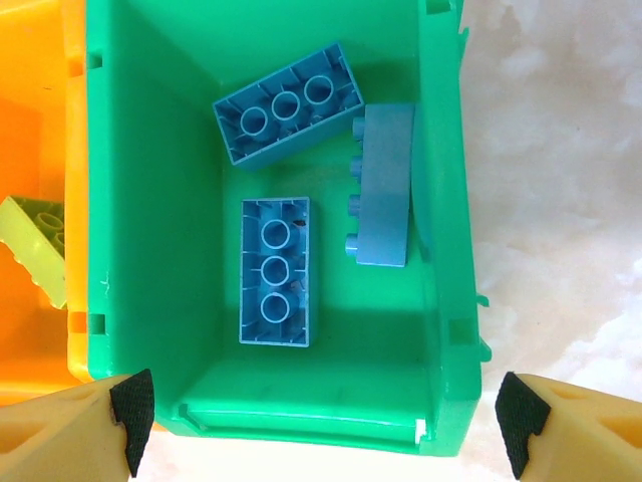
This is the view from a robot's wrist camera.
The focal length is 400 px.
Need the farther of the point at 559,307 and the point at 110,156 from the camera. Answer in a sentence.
Of the pair the point at 559,307 and the point at 110,156, the one farther out is the point at 559,307.

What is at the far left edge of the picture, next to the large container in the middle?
An orange plastic bin

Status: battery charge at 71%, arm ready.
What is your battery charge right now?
71%

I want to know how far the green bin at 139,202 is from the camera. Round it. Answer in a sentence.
Judging by eye, the green bin at 139,202 is 14 centimeters from the camera.

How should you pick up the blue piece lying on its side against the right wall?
Grip it gently across its narrow width, taking care not to knock your fingers against the nearby wall.

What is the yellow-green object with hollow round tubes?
It is a plastic toy building block.

